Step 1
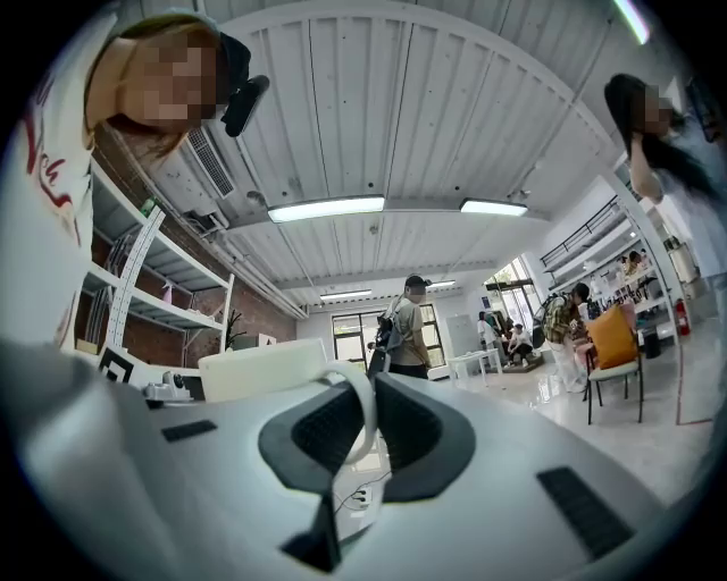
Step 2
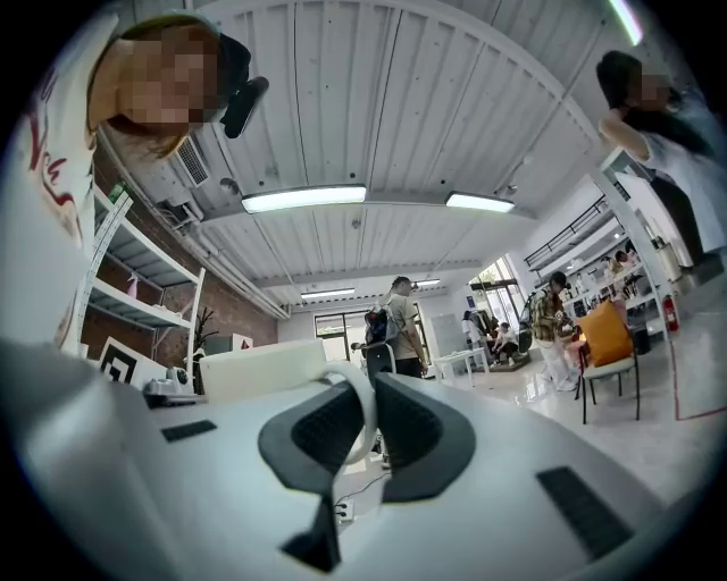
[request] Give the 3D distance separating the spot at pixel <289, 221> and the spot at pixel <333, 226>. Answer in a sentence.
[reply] A string stretched from the spot at pixel <289, 221> to the spot at pixel <333, 226> would measure 0.64 m.
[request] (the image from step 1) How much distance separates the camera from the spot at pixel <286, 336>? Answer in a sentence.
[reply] The depth of the spot at pixel <286, 336> is 4.35 m.
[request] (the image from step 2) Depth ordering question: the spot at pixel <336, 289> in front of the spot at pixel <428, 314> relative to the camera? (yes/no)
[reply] Yes.
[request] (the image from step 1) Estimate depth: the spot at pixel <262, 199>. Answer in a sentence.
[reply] The depth of the spot at pixel <262, 199> is 1.37 m.
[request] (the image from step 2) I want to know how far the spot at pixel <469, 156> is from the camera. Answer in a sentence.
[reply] The distance from the camera to the spot at pixel <469, 156> is 1.58 m.
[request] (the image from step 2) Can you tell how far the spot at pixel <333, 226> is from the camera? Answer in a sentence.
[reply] The camera is separated from the spot at pixel <333, 226> by 2.44 m.
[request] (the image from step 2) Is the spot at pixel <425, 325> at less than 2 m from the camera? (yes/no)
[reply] No.
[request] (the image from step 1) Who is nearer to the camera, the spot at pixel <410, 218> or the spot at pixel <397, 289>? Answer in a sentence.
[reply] In the depth comparison of the spot at pixel <410, 218> and the spot at pixel <397, 289>, the closer one is the spot at pixel <410, 218>.
